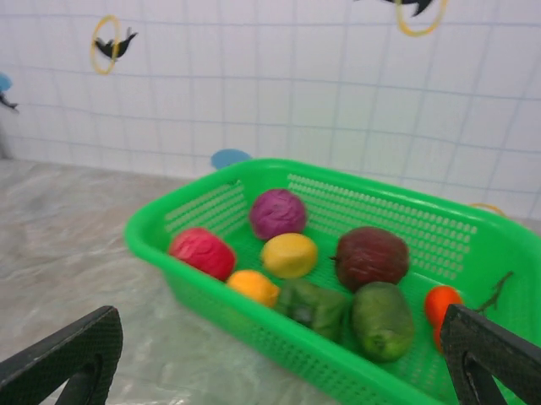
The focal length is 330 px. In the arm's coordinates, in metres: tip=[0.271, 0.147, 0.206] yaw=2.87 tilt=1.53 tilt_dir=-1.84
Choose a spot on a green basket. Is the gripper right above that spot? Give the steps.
Green basket: at (465, 248)
Spot straight below the gripper: below the image
Error right in the image ≈ 0.207 m
Error up in the image ≈ 0.232 m
Image right, in the arm's axes = (cos(yaw), sin(yaw)) = (cos(2.87), sin(2.87)) = (-0.963, 0.268)
Image up, in the arm's axes = (-sin(yaw), cos(yaw)) = (-0.268, -0.963)
Move = error right · image right + error up · image up = 0.207 · (-0.963, 0.268) + 0.232 · (-0.268, -0.963) = (-0.262, -0.168) m
Goal = tip + move = (0.271, 0.147) + (-0.262, -0.168) = (0.009, -0.021) m
Distance to move = √((-0.262)² + (-0.168)²) = 0.311 m
Lined up (within 0.02 m)? 0.311 ≥ 0.02, so no
